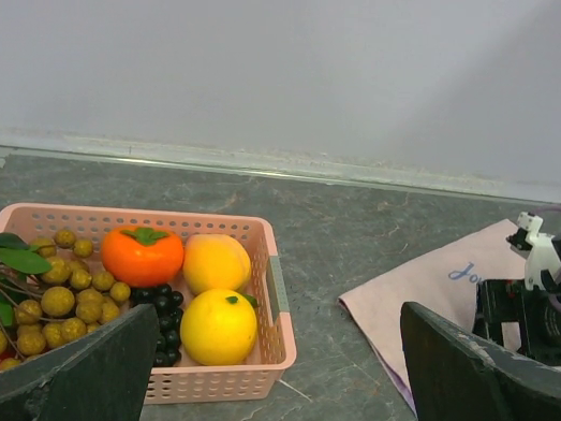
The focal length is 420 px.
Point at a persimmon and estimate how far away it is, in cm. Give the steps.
Pixel: (144, 257)
Endpoints: (101, 256), (182, 256)
Size in pixels = 182 - 101 = 81 px
True size: about 8.5 cm
Depth = focal length * true size / size in pixels = 420 * 8.5 / 81 = 44.1 cm
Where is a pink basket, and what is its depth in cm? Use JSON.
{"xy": [189, 381], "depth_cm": 38.4}
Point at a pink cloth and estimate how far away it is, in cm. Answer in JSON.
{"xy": [440, 279], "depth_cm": 62.2}
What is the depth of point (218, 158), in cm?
72.6
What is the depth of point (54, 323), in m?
0.38
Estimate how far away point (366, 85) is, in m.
0.69
